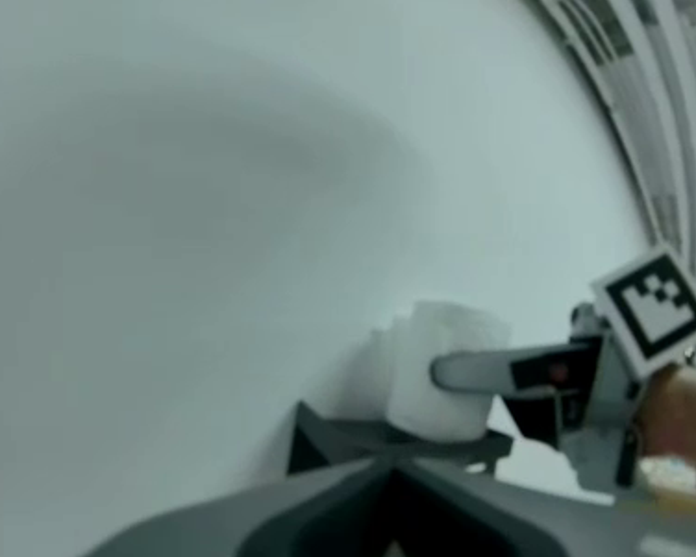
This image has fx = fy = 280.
Which is closer: the roll at (421, 365), pixel (493, 143)? Reply in plain English. The roll at (421, 365) is closer to the camera.
Which of pixel (343, 435) and pixel (378, 154) is the camera farther from? Reply in plain English. pixel (378, 154)
At what distance from the camera does pixel (228, 346) appear, in cm? Reply in plain English. Roughly 19.7 cm from the viewpoint.
What margin of depth does pixel (217, 304) have over pixel (595, 446), in cm? Reply in plain English. Something like 9.1 cm.
